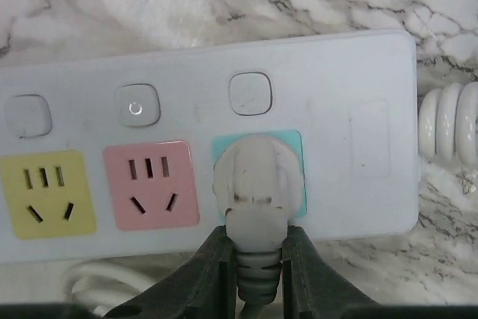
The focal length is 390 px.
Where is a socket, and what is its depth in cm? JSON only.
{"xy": [47, 194], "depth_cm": 15.1}
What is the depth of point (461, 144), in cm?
14.9
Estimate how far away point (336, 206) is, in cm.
15.2
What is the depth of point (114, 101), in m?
0.144
